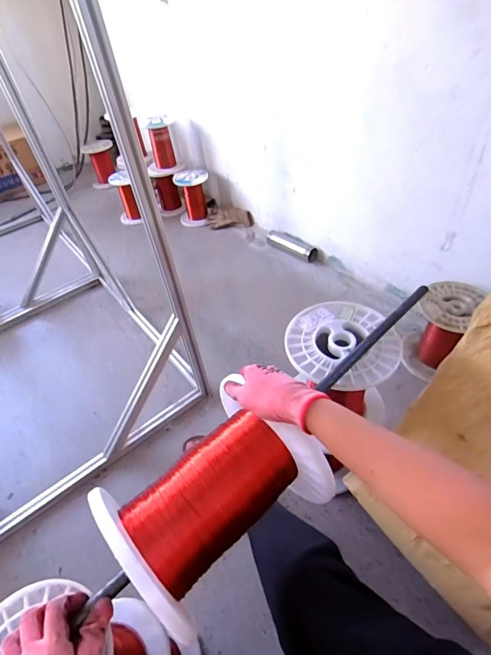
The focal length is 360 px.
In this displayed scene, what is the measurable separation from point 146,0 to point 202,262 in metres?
1.108

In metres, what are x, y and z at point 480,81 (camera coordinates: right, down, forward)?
(0.528, -0.554, 0.814)

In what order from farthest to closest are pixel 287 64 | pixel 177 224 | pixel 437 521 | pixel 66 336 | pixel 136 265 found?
pixel 177 224
pixel 136 265
pixel 66 336
pixel 287 64
pixel 437 521

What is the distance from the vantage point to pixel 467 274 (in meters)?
1.049

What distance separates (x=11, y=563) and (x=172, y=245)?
1.217 m

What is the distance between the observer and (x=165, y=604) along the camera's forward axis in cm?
34.9

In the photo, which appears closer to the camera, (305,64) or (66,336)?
(305,64)

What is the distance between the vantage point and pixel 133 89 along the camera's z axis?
6.018 ft

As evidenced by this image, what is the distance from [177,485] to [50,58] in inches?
92.61

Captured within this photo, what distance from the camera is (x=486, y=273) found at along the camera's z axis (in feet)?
3.375

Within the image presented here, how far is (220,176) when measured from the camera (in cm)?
173.9

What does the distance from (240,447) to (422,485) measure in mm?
216

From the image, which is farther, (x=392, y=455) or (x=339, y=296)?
(x=339, y=296)

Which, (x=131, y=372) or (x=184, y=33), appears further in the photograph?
(x=184, y=33)

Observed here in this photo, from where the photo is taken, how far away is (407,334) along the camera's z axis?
119.7 centimetres

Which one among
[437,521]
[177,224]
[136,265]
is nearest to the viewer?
[437,521]

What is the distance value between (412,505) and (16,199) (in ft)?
8.807

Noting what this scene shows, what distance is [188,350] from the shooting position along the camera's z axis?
0.957m

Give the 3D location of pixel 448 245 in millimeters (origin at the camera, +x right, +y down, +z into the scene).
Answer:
(588, -237, 1050)

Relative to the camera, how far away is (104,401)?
1128mm

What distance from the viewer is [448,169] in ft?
3.139

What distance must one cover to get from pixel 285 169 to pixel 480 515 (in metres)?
1.345

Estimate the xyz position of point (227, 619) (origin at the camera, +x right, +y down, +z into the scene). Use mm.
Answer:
(-36, 591, 733)
